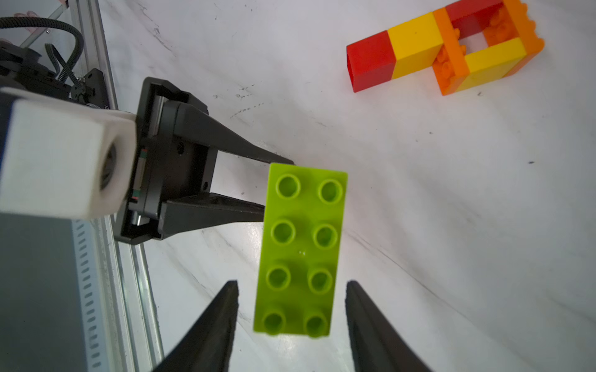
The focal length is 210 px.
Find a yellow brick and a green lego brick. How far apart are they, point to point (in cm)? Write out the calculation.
Yellow brick: at (417, 40), depth ≈ 18.6 cm
Green lego brick: at (305, 191), depth ≈ 7.6 cm
Gap in the image plane ≈ 16.1 cm
Depth gap = 18.6 − 7.6 = 11.0 cm
Distance = √(gap in the image plane² + depth gap²) = √(16.1² + 11.0²) = 19.5 cm
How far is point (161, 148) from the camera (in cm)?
12.7
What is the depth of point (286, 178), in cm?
7.5
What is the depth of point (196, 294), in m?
0.253
